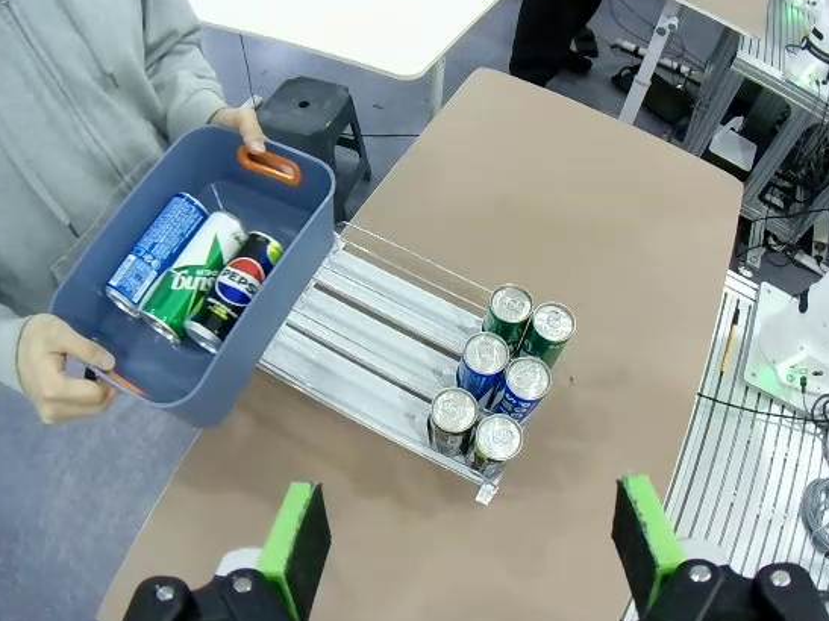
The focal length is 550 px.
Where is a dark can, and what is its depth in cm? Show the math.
Pixel: (525, 383)
Edge pixels: (503, 380), (542, 396)
Size in pixels = sqrt((542 - 503)**2 + (396 - 380)**2) = 42 px
Real size ~ 4.7 cm
Depth = focal length * real size / size in pixels = 550 * 4.7 / 42 = 61.5 cm
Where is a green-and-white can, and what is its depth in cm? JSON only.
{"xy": [178, 293], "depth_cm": 49.8}
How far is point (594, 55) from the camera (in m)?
2.535
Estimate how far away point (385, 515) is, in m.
0.642
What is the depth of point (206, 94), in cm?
61.3
